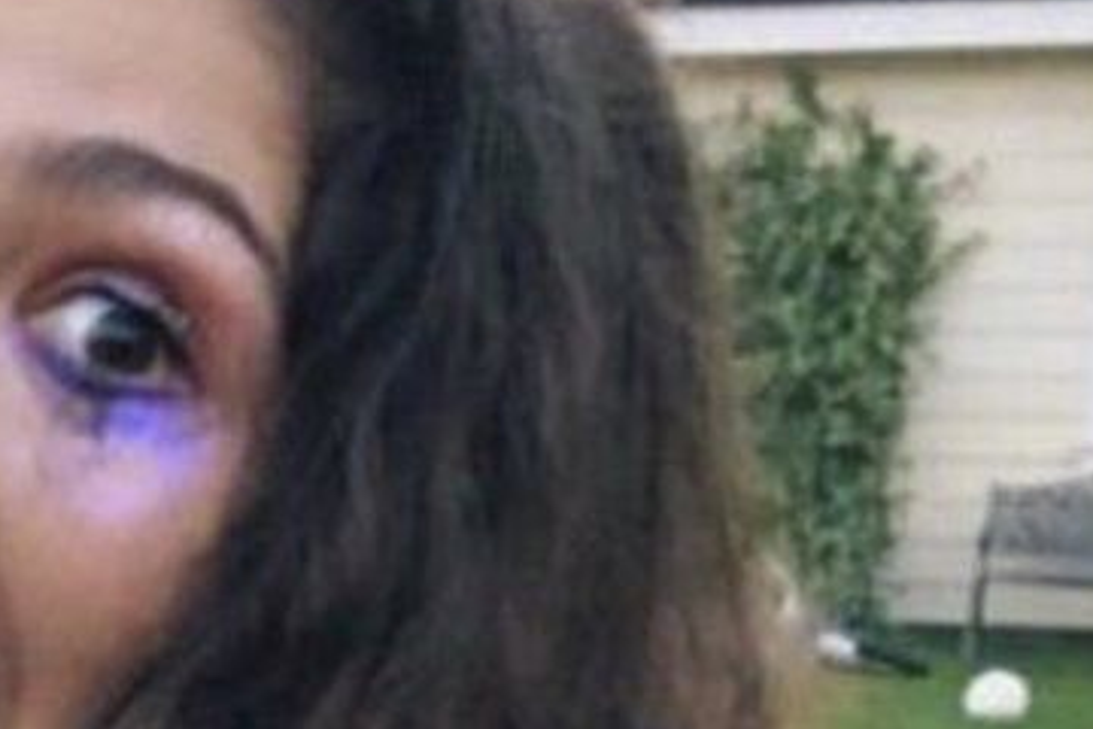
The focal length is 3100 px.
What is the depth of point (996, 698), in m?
11.445
